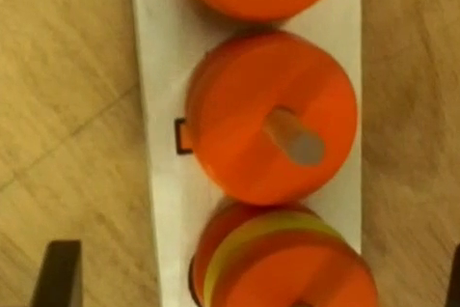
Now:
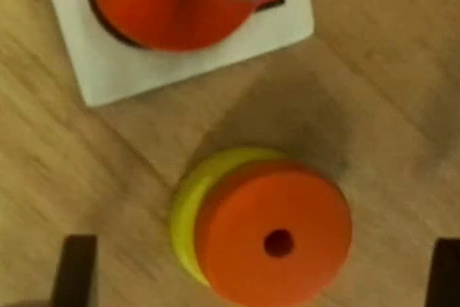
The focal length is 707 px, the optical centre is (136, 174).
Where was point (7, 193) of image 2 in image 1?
out of view
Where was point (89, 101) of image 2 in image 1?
out of view
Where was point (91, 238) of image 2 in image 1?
on the gripper
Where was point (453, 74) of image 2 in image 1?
out of view
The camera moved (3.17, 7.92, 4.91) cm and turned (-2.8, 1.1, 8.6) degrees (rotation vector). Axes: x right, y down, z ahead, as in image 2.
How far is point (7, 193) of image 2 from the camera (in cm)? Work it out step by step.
Same point in image 1: out of view, so can't triangulate
Depth ≈ 16.8 cm
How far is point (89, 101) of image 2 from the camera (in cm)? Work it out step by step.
Same point in image 1: out of view, so can't triangulate
Depth ≈ 15.3 cm
